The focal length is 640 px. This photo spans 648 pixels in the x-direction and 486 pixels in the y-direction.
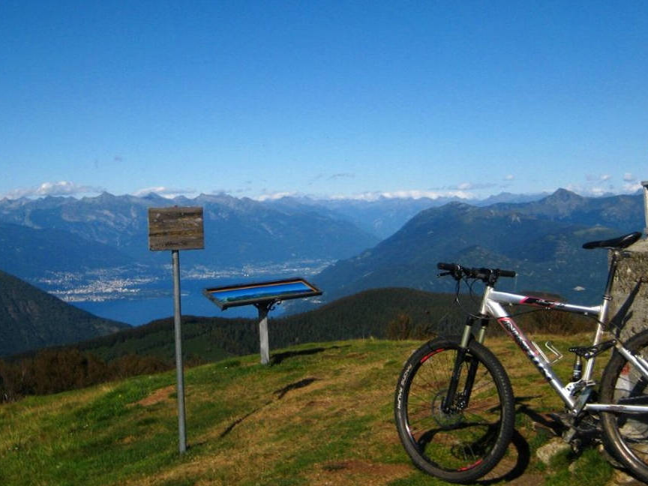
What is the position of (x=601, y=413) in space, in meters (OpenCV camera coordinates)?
(2.44, 1.49, 5.71)

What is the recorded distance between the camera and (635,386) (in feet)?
19.1

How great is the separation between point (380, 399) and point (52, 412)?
8414 millimetres

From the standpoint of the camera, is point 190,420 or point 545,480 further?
point 190,420

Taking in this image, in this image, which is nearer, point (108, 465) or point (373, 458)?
point (373, 458)

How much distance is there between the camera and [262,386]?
1363cm

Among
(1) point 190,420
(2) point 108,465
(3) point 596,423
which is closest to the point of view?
(3) point 596,423

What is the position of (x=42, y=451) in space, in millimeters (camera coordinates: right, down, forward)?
(-5010, 3687, 11544)

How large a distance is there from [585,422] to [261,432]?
17.5 feet

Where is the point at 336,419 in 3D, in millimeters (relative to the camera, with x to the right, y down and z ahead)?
(182, 2620, 9666)

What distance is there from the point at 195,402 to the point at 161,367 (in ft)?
71.8

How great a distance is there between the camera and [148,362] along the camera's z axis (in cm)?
3564

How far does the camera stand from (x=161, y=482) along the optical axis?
8.19m

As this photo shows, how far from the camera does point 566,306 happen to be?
5.88 meters

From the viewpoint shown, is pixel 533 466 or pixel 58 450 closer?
pixel 533 466

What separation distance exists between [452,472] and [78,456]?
737cm

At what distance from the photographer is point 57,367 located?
4104 centimetres

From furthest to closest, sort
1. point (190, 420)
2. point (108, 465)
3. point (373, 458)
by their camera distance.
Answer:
point (190, 420)
point (108, 465)
point (373, 458)

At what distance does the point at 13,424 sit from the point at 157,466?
7061mm

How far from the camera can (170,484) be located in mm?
8026

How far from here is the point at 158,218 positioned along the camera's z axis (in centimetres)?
944

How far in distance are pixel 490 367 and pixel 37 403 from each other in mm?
14800

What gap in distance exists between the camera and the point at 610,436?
566 cm
